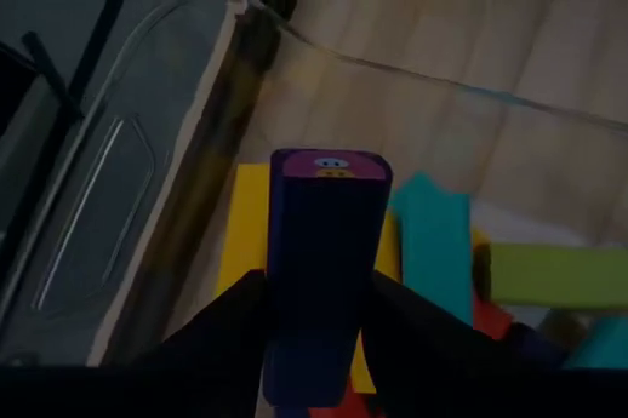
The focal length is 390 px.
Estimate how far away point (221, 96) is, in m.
0.212
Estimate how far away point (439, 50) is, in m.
0.202
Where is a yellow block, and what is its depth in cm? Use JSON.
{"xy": [245, 250], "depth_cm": 19.1}
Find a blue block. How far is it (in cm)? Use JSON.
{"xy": [430, 210], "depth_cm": 14.9}
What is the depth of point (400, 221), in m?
0.154
